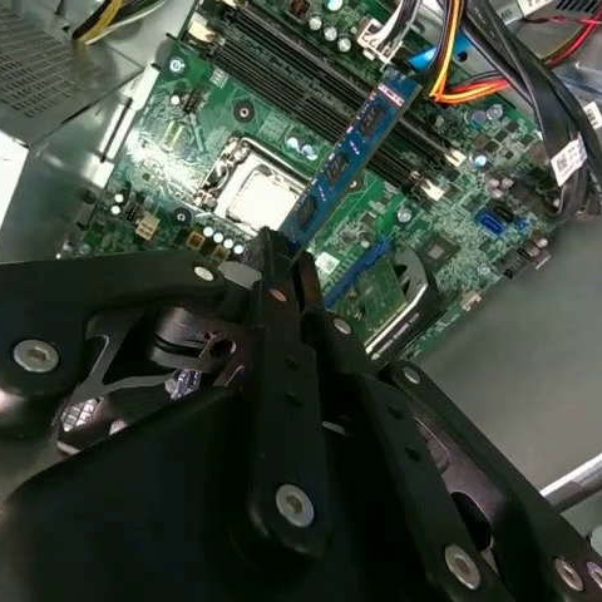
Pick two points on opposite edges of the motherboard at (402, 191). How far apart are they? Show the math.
Actual size ≈ 24.8 cm
Edge pixels: (145, 104), (548, 241)
Size in the image = sqrt((548 - 145)^2 + (241 - 104)^2) = 426 px
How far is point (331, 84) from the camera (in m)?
0.259
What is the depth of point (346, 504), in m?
0.079
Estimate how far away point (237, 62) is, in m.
0.258
